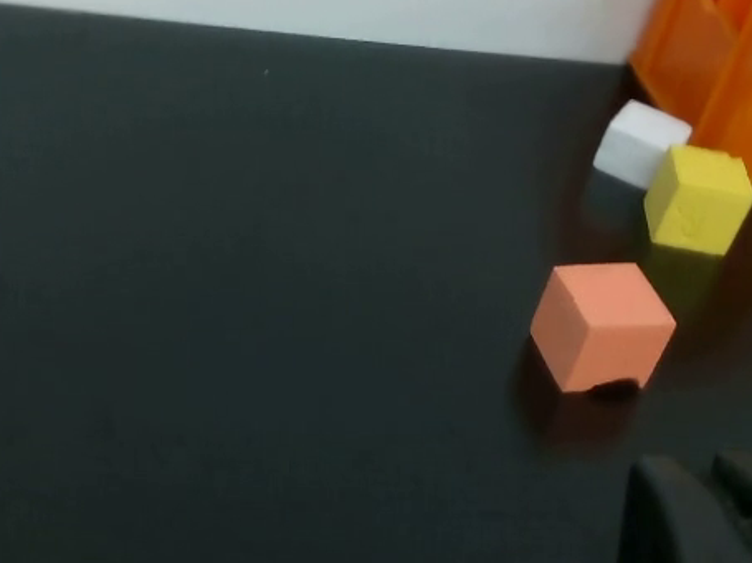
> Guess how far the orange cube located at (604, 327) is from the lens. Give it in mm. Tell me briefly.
The distance between the lens and the orange cube located at (604, 327) is 373 millimetres.
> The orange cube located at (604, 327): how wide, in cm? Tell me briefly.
Side to side, the width of the orange cube located at (604, 327) is about 5.8 centimetres.
